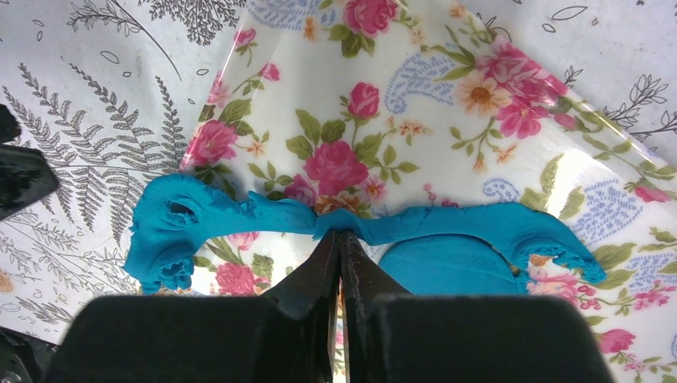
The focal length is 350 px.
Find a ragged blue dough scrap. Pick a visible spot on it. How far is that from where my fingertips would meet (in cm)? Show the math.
Where the fingertips would meet: pixel (339, 238), depth ≈ 14.9 cm
Ragged blue dough scrap: pixel (187, 213), depth ≈ 15.5 cm
Ahead = object depth − fingertip depth = 15.5 − 14.9 = 0.6 cm
Right of the fingertips ≈ -6.9 cm
Down from the fingertips ≈ -1.0 cm
Straight-line distance = √(ahead² + right² + down²) = √(0.6² + (-6.9)² + (-1.0)²) = 7.0 cm
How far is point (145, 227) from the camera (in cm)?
15.3
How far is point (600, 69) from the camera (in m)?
0.111
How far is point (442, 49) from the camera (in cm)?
11.8
